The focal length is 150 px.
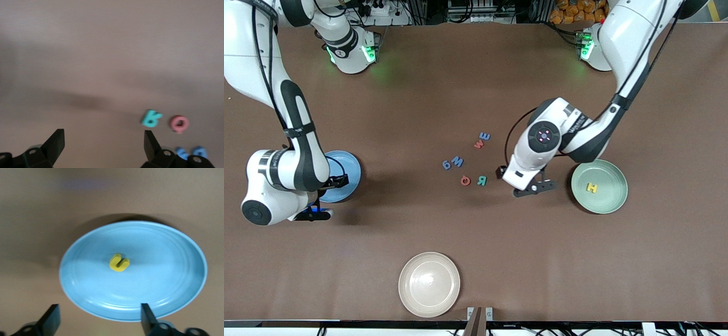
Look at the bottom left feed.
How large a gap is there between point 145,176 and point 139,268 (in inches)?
4.81

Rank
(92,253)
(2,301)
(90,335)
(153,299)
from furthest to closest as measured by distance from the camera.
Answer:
1. (90,335)
2. (2,301)
3. (153,299)
4. (92,253)

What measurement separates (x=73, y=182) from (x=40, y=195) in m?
0.042

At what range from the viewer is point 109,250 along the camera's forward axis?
0.199 m

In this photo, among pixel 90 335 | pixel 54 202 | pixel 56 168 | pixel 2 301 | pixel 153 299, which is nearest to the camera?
pixel 56 168

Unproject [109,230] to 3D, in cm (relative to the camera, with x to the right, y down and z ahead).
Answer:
(-0.2, -2.5, 17.5)

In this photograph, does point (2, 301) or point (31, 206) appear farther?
point (2, 301)

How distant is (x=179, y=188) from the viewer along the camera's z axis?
0.505ft

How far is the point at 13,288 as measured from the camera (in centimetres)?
26.6

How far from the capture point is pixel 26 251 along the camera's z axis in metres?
0.213

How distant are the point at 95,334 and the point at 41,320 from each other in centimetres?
28.9

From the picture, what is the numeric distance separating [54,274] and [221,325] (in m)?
0.347

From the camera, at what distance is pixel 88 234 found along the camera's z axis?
0.541 feet

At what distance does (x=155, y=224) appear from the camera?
152 mm

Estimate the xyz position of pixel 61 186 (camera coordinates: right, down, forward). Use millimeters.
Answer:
(-54, -71, 158)

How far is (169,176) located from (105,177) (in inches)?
2.55

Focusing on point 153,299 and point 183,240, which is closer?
point 183,240

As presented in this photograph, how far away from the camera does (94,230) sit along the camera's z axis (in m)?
0.162

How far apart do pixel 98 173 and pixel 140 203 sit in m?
0.054

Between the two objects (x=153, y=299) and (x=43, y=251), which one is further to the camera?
(x=153, y=299)

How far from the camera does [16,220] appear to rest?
185 mm

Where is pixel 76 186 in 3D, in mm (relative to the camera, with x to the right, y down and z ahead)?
(-38, -71, 158)

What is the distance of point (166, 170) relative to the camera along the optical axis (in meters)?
0.145
